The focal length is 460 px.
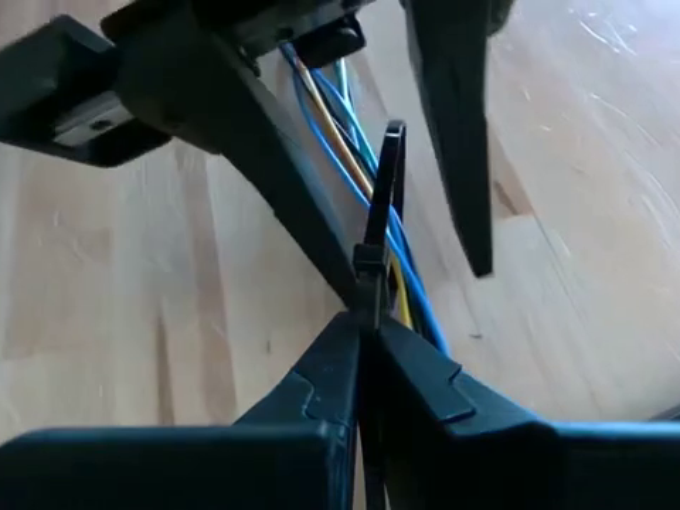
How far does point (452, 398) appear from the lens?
65 millimetres

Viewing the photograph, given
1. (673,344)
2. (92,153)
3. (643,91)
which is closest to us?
(92,153)

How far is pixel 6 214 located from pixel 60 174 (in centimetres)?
2.9

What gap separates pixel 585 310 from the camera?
173 mm

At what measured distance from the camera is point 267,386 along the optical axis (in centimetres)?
16.4

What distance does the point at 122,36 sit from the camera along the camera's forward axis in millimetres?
114

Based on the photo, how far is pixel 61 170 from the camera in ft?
0.68

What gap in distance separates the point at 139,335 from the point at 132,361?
0.034 feet

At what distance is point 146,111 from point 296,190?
4.3 centimetres

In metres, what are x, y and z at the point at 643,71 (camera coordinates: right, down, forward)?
(0.146, -0.089, 0.224)

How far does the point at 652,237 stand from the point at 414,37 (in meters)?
0.14

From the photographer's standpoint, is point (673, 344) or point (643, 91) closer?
point (673, 344)

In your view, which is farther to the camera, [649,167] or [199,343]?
[649,167]

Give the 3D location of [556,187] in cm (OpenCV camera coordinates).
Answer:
(9.1, -2.8, 19.7)

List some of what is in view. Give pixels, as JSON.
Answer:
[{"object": "flat black ziptie strip", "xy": [381, 190]}, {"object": "cables", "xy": [343, 106]}]

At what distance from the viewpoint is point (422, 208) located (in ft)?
0.64

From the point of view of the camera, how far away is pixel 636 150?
0.20 meters

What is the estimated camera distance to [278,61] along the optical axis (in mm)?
234
